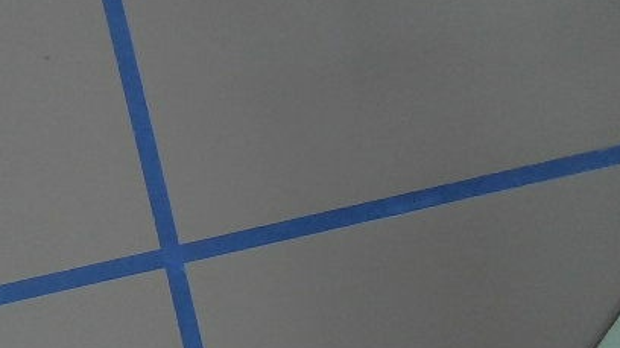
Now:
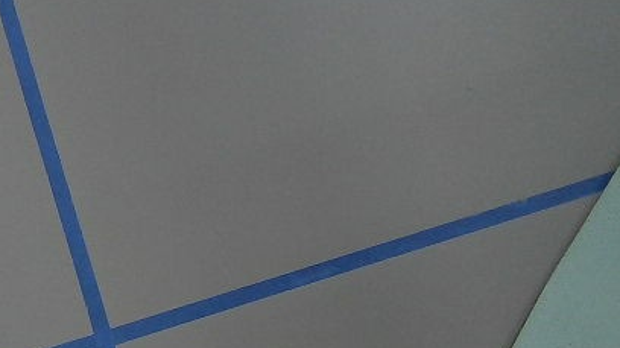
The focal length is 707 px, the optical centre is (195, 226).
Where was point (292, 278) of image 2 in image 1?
[390, 204]
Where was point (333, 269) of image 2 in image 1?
[437, 197]
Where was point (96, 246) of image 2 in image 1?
[170, 150]
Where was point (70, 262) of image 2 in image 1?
[140, 165]
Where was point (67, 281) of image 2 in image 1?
[135, 187]
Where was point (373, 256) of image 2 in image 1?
[483, 185]
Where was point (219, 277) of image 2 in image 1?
[307, 195]
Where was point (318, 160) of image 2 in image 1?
[431, 70]
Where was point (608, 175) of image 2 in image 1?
out of view
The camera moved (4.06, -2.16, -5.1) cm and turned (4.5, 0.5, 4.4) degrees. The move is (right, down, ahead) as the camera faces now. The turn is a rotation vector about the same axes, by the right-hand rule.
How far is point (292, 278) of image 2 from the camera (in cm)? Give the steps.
In image 1: (390, 204)
Lens distortion: small
Without the rotation = (390, 204) rotated by (-4.5, -0.5, -4.4) degrees = (383, 245)
Parallax in x = 383 − 292 = 91 px
Pixels from centre = 383 − 195 = 188 px
Depth = (focal length × move right − pixels from centre × move ahead) / parallax = (707 × 4.06 − 188 × (-5.1)) / 91 = (2870.42 − (-958.8)) / 91 = 3829.22 / 91 = 42.1 cm
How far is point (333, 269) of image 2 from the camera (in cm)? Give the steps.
In image 1: (437, 197)
Lens distortion: small
Without the rotation = (437, 197) rotated by (-4.5, -0.5, -4.4) degrees = (429, 234)
Parallax in x = 429 − 333 = 96 px
Pixels from centre = 429 − 195 = 234 px
Depth = (focal length × move right − pixels from centre × move ahead) / parallax = (707 × 4.06 − 234 × (-5.1)) / 96 = (2870.42 − (-1193.4)) / 96 = 4063.82 / 96 = 42.3 cm
